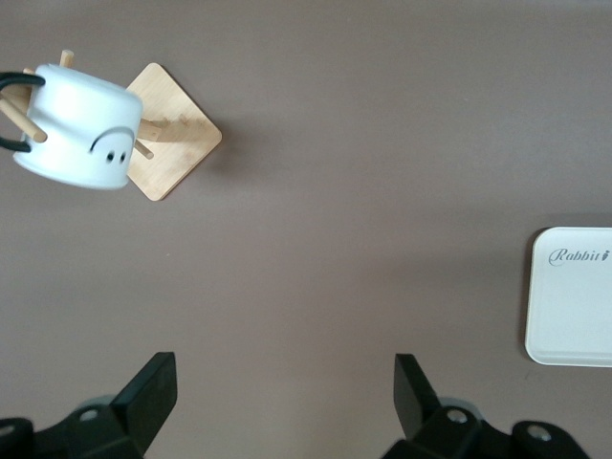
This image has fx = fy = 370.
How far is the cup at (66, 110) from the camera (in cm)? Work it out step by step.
Physical size ≈ 9.4 cm
Opposite edges: (53, 178), (75, 71)
Size in pixels = √((75 − 53)² + (178 − 71)²) = 109 px
Distance from the camera = focal length × physical size ÷ size in pixels = 370 × 9.4 ÷ 109 = 31.9 cm
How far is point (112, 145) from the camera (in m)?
0.332
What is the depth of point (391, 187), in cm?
57.9
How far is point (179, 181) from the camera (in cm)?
59.7
